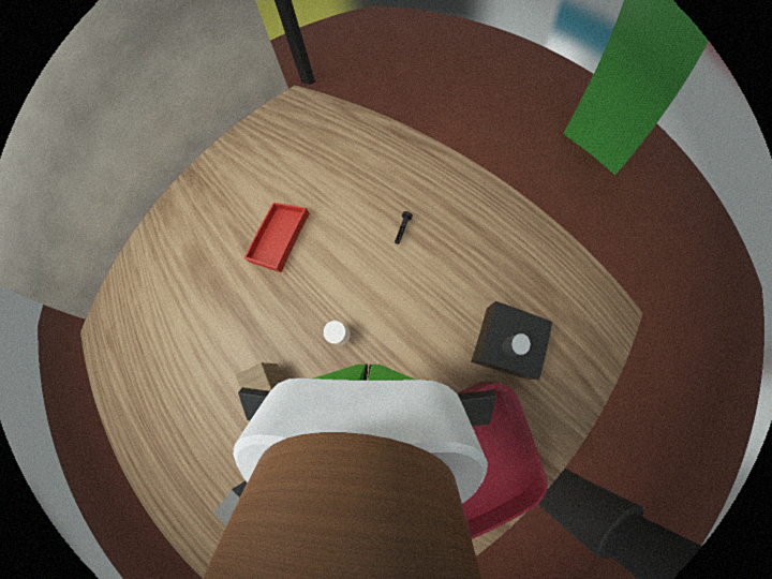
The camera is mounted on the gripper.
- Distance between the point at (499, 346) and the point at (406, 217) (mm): 159 mm
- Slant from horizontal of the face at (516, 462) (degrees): 0°
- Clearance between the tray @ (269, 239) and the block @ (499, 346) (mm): 215 mm
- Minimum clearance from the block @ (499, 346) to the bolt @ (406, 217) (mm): 108 mm
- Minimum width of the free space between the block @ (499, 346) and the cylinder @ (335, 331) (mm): 116 mm
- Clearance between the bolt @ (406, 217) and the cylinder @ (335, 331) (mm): 97 mm
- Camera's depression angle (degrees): 72°
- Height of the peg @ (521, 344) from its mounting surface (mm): 21 mm
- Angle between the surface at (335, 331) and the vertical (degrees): 90°
